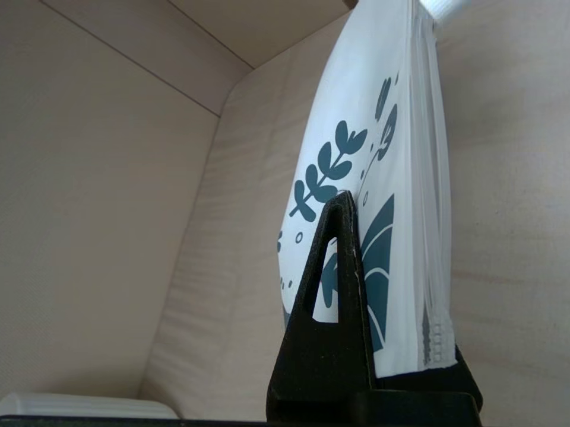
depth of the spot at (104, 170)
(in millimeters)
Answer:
Approximately 351 millimeters.
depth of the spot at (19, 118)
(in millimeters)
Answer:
Approximately 320 millimeters.
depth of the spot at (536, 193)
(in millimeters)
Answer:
Approximately 153 millimeters.
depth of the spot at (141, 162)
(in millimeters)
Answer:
Approximately 372 millimeters.
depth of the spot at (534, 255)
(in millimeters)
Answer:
Approximately 145 millimeters.
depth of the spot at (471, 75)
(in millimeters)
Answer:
Approximately 200 millimeters.
